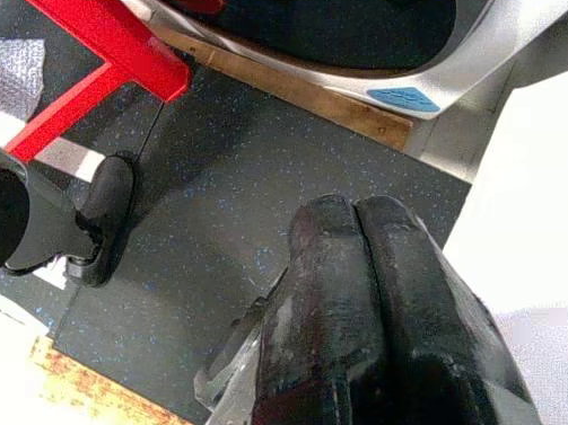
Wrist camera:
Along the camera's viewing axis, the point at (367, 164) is 65cm out.
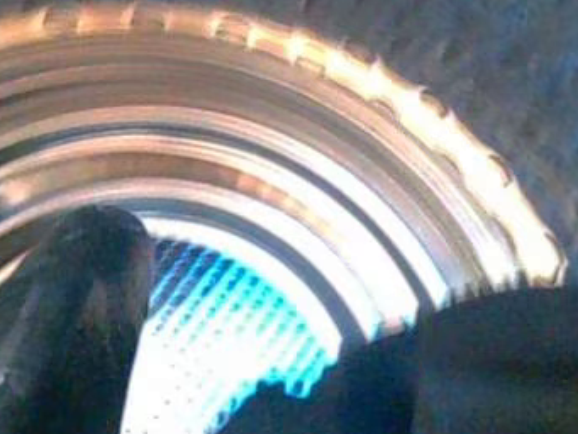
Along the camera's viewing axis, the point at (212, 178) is 54cm out.
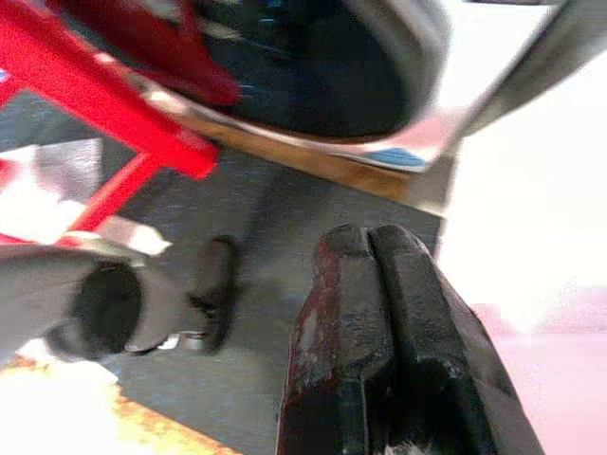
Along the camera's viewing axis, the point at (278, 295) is 64cm out.
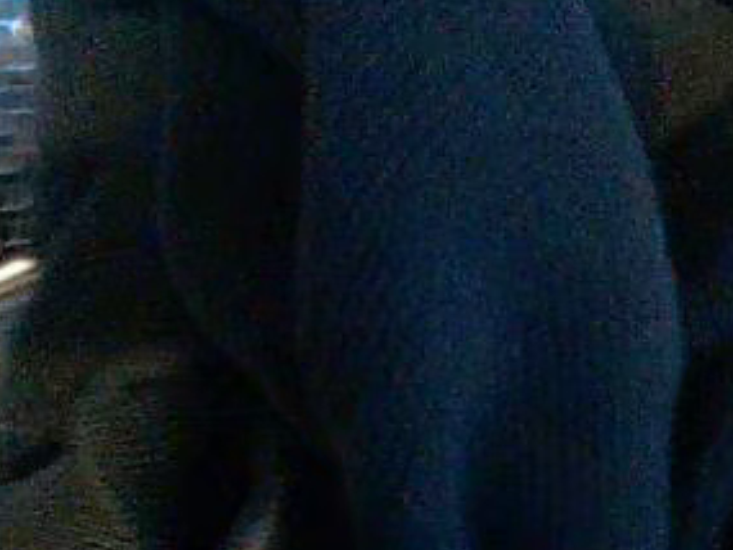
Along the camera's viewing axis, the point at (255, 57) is 7cm out.
